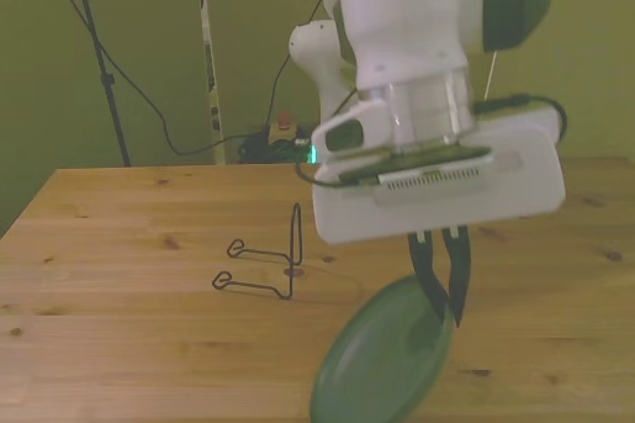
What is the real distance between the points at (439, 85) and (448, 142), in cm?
4.8
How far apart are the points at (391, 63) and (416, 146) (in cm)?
6.5
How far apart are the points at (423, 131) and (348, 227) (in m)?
0.105
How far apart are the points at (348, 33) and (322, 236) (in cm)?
16.7
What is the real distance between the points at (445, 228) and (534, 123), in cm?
10.4
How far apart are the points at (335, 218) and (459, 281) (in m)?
0.118
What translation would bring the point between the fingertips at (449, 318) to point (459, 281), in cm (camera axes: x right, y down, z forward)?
0.0, -3.7, -2.3
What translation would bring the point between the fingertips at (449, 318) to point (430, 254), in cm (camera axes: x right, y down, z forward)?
-2.5, -6.1, -2.5
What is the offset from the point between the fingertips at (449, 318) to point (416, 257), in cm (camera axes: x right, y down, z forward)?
-3.6, -5.8, -2.1
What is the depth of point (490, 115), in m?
0.375
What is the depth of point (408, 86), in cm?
34.4
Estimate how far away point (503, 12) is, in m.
0.393
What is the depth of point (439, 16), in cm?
33.4
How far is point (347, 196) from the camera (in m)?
0.405
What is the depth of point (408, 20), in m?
0.332
